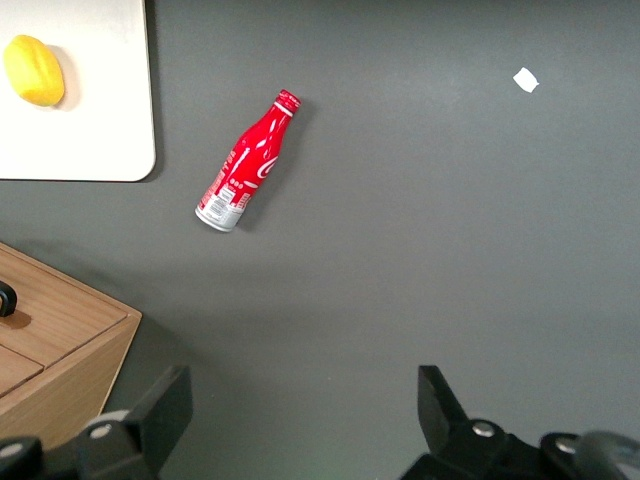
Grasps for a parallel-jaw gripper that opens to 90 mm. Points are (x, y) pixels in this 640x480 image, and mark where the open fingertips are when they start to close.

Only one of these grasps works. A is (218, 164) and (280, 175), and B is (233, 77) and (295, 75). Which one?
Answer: A

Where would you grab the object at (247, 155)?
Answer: [[230, 145], [277, 177]]

